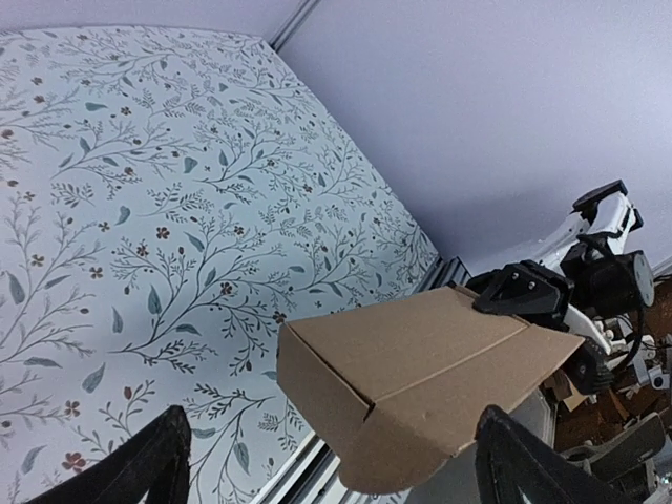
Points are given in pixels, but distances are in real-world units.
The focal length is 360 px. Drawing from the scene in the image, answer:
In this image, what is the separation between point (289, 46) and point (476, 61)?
1.621ft

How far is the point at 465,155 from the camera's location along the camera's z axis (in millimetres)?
734

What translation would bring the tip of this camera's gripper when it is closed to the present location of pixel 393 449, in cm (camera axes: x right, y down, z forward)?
(2.6, 3.5, 4.3)

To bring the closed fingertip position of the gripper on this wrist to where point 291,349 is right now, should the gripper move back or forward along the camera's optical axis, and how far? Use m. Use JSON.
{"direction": "forward", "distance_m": 0.119}

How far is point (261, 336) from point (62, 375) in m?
0.219

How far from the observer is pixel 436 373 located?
0.179 m

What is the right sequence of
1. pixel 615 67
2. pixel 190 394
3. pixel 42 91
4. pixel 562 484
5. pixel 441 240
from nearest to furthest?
pixel 562 484 < pixel 190 394 < pixel 42 91 < pixel 615 67 < pixel 441 240

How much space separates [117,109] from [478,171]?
2.281 feet

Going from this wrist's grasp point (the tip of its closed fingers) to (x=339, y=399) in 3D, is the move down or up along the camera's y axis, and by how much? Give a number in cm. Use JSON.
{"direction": "down", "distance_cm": 2.6}

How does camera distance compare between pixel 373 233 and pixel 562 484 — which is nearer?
pixel 562 484

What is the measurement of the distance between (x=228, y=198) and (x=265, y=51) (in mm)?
514

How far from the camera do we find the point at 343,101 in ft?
2.755

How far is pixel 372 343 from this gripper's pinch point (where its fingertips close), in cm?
11.8

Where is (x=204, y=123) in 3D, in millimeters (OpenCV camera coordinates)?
(-199, -190, 508)

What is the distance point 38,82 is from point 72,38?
0.135 m

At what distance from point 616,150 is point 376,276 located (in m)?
0.565

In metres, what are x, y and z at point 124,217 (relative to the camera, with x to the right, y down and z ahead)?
(-0.228, -0.031, 0.347)

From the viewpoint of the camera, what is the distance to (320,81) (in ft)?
2.796

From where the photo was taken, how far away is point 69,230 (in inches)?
11.63

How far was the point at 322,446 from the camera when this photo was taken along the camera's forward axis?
364 millimetres

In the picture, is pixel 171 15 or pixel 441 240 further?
pixel 441 240

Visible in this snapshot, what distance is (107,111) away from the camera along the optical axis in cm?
39.3

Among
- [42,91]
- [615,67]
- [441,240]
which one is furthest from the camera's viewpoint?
[441,240]

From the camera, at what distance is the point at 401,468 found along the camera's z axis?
0.129 m

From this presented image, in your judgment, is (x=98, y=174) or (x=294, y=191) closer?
(x=98, y=174)

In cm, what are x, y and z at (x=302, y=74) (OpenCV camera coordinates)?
(-7.8, -45.6, 87.1)

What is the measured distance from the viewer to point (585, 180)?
1.996 feet
